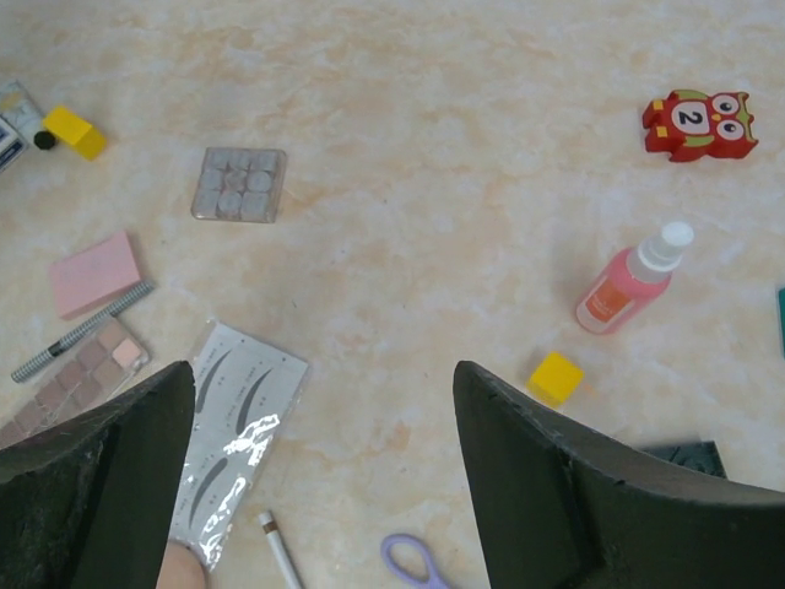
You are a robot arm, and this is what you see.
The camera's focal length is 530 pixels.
Is the claim 'the grey round-celled palette at <241, 172> is not on the left side of the photo' correct? -> no
Which way would you flick the grey round-celled palette at <241, 172>, right or left from the camera's view, to widen its gap to the yellow block at <75, 131>? -> right
Relative to the gripper, which way, left or right in the camera view, is the yellow block at <75, 131>'s sideways misalignment? -> left
